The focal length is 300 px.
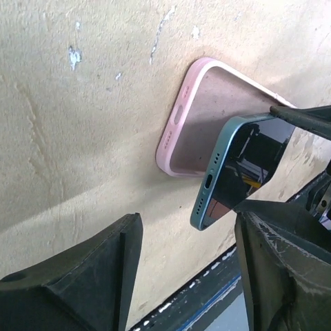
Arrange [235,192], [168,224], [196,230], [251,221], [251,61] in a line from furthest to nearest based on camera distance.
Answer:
[196,230] > [168,224] > [251,61] > [235,192] > [251,221]

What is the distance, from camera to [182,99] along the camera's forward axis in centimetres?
17.5

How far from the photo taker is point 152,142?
179mm

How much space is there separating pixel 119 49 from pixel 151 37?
0.73 inches

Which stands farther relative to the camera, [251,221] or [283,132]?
[283,132]

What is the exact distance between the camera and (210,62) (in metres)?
0.17

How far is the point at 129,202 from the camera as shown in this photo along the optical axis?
18.9 centimetres

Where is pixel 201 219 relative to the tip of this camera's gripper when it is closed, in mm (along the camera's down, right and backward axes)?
(4, 8, -18)

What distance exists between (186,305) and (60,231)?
0.20 meters

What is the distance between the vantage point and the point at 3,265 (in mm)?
150

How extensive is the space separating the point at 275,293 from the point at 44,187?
4.44 inches

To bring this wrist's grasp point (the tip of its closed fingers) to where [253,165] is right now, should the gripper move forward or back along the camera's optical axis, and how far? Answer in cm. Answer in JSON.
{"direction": "forward", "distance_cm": 4.0}

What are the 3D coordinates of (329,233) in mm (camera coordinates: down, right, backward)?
(53, 126, -213)

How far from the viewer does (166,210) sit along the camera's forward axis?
0.22 meters

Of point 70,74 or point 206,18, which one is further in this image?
point 206,18

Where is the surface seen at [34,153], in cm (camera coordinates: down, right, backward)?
(-0.5, -5.6, -13.6)

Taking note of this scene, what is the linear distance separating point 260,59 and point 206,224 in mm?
130

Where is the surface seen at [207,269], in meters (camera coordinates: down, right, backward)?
(0.112, 0.046, -0.312)

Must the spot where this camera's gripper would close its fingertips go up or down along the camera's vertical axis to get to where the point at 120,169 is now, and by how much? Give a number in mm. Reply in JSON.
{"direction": "up", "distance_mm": 24}

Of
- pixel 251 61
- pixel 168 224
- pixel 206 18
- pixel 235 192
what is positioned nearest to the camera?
pixel 206 18

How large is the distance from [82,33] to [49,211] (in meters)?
0.08

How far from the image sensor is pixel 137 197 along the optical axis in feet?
0.63

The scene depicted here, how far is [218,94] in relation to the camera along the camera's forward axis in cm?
19.4

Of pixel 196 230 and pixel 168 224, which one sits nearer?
pixel 168 224

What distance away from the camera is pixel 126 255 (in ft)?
0.39

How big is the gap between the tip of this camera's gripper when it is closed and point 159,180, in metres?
0.06

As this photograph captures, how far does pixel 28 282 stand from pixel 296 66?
10.29 inches
